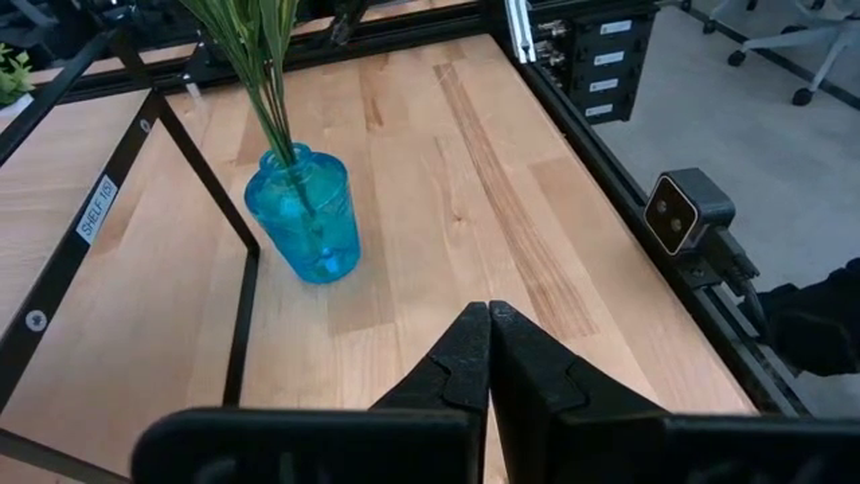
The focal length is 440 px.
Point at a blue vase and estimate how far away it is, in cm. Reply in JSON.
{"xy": [297, 195], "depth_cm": 28.2}
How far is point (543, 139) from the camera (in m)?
0.435
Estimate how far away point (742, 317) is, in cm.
27.1
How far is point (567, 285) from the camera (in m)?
0.312
